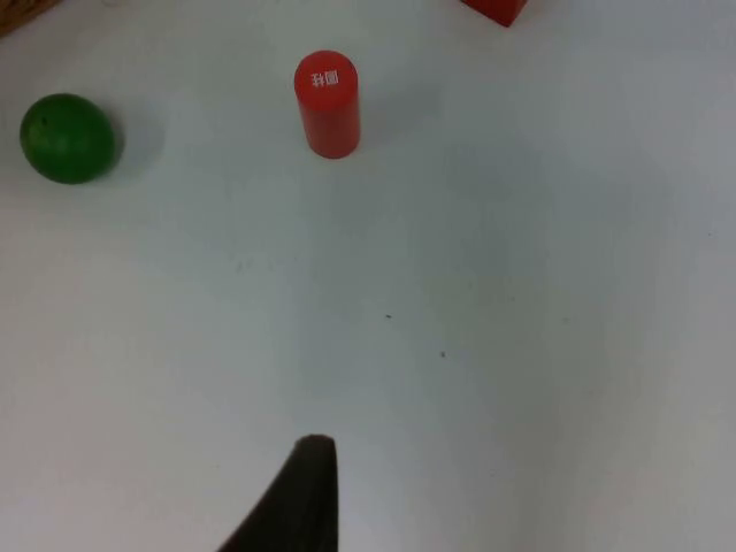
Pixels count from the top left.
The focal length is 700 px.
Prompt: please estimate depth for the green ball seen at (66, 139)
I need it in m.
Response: 0.339

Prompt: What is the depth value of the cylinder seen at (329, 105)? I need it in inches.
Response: 12.5

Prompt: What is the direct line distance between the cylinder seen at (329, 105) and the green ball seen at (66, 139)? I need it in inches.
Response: 5.1

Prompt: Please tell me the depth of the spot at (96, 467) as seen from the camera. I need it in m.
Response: 0.344

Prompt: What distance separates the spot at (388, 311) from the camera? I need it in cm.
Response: 35.8

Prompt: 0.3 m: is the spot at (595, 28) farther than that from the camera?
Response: Yes.

